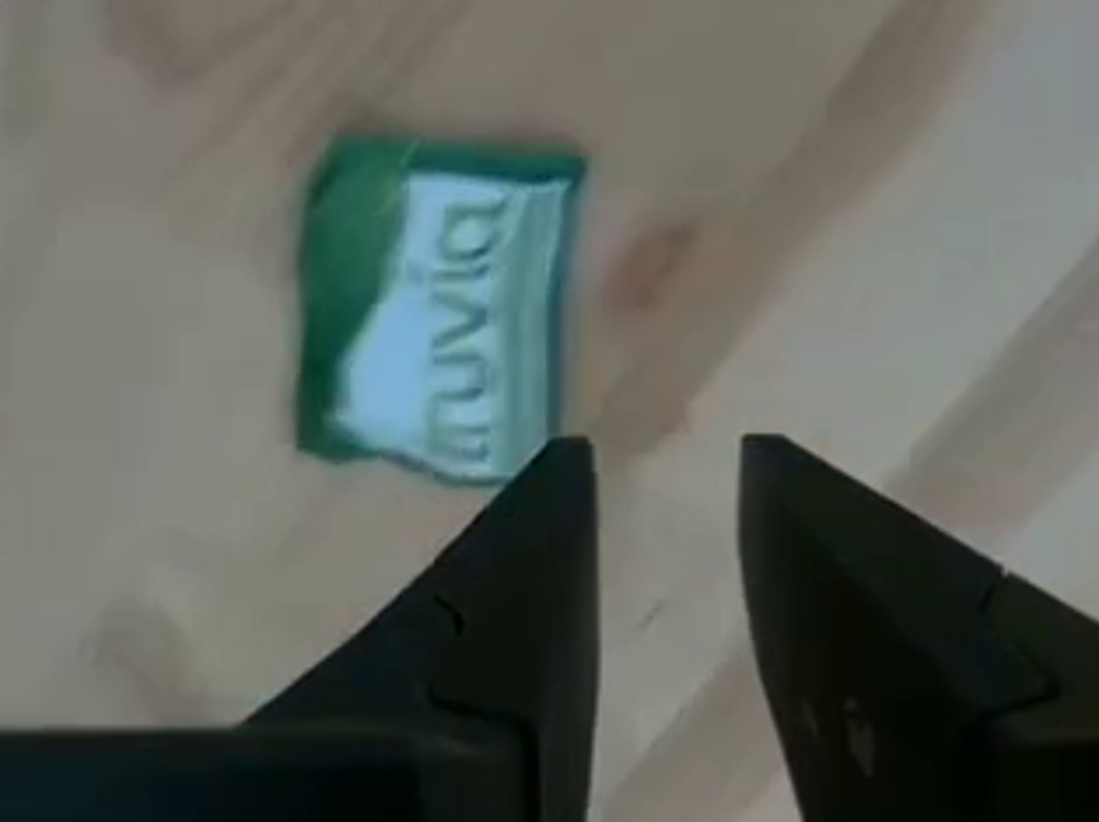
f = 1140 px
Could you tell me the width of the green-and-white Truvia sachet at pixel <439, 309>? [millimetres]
About 36 millimetres.

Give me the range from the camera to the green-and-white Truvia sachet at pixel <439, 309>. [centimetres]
About 15.5 centimetres.

